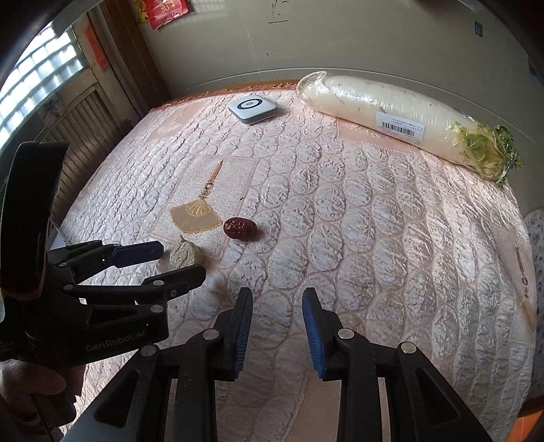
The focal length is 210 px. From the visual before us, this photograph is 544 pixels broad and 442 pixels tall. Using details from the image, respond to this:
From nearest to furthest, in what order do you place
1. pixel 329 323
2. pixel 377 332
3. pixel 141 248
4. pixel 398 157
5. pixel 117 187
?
pixel 329 323 → pixel 377 332 → pixel 141 248 → pixel 398 157 → pixel 117 187

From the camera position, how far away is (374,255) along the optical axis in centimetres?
15.5

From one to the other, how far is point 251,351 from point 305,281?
0.068 meters

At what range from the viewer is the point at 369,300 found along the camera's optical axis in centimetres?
13.9

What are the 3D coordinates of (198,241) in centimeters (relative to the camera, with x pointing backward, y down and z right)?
(-19.4, 0.1, -7.3)

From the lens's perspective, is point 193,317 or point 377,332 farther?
point 193,317

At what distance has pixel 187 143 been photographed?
0.966 feet

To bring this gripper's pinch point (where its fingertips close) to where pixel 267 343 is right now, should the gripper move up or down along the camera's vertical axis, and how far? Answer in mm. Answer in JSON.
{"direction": "down", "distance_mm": 38}

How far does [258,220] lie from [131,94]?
0.745m

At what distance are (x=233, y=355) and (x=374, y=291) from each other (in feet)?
0.379

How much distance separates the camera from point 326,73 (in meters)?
0.210

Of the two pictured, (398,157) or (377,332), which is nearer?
(377,332)

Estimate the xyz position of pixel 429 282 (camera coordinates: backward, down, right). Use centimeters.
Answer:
(-13.3, 3.3, 12.6)

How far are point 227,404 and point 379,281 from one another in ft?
0.490

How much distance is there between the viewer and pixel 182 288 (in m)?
0.132

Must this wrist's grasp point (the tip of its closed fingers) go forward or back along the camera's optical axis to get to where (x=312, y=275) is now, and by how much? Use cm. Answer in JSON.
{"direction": "forward", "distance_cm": 2.9}

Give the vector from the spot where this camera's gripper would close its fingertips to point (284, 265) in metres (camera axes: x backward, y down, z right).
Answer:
(-0.036, -0.017, 0.008)

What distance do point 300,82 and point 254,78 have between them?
1.245 feet

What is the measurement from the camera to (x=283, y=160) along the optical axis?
228mm

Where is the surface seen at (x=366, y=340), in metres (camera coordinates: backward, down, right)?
(-0.072, 0.040, 0.037)

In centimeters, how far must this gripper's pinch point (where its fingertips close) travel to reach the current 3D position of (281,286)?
3.0

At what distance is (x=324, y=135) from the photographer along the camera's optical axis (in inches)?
9.35

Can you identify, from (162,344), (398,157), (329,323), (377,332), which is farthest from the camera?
(398,157)

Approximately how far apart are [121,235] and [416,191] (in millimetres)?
352

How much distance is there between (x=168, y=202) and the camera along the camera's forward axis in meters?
0.233

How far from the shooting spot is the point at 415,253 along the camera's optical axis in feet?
0.481

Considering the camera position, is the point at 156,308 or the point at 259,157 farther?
the point at 259,157
